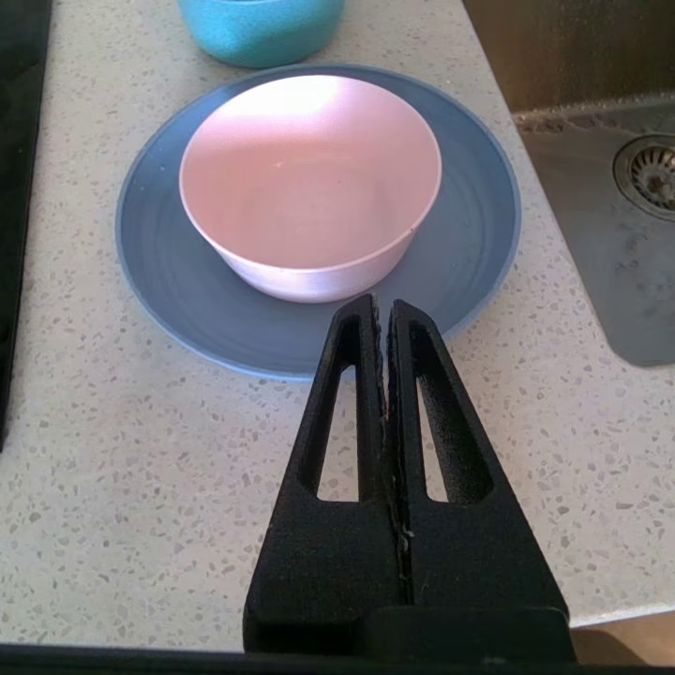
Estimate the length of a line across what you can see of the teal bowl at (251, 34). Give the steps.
True span ≈ 8.4 cm
Opposite edges: (191, 34), (333, 34)
Span in pixels = 333 − 191 = 142 px
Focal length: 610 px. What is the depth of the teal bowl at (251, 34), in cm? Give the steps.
Distance = focal length × true span ÷ span in pixels = 610 × 8.4 ÷ 142 = 36.1 cm
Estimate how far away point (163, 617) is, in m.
0.248
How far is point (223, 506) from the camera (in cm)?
27.0
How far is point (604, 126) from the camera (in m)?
0.621
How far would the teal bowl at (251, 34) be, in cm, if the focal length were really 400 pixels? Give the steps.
Distance = focal length × true span ÷ span in pixels = 400 × 8.4 ÷ 142 = 23.7 cm
